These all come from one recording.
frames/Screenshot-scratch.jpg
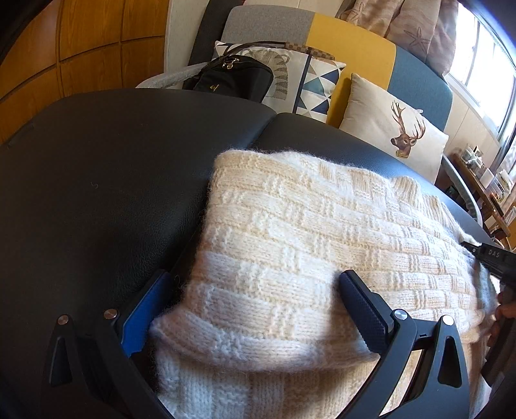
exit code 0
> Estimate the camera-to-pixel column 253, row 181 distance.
Estimated at 0.12 meters.
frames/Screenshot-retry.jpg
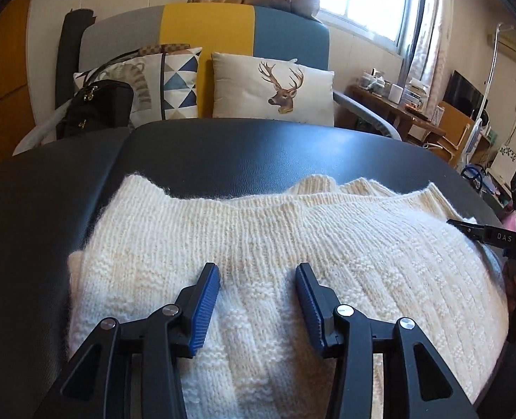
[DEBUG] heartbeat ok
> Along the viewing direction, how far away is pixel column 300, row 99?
It's roughly 0.75 meters from the lens.
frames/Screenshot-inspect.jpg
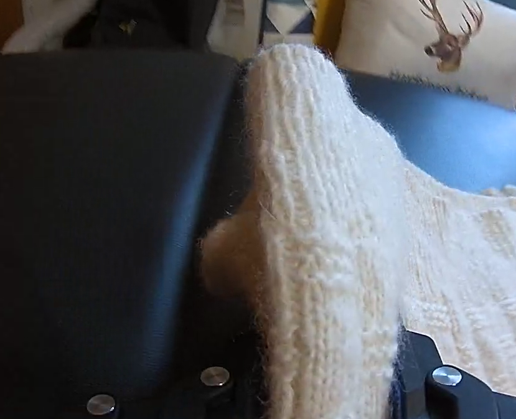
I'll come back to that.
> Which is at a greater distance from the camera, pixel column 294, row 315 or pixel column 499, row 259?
Looks like pixel column 499, row 259.
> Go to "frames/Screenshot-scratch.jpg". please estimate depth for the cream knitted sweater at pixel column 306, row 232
Somewhere near 0.12 meters.
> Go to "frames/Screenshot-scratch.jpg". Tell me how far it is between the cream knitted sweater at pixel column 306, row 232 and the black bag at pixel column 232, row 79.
Somewhere around 0.63 meters.
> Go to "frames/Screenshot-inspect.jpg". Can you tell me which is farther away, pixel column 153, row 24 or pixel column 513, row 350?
Pixel column 153, row 24, by depth.
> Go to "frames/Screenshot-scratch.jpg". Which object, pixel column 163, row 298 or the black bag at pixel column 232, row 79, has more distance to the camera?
The black bag at pixel column 232, row 79 lies farther out.
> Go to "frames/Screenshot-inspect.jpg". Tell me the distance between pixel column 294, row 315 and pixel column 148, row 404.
Approximately 0.04 meters.
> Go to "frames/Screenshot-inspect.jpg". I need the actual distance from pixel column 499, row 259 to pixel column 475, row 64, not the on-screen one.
The distance is about 0.78 meters.
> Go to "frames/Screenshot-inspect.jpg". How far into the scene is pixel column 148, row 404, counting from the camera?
About 0.08 meters from the camera.
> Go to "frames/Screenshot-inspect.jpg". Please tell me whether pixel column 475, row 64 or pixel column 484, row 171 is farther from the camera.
Pixel column 475, row 64 lies farther out.
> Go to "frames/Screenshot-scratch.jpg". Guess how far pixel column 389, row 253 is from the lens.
Its depth is about 0.12 meters.
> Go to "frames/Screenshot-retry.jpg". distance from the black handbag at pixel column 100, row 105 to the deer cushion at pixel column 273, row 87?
Straight line: 0.60 meters.
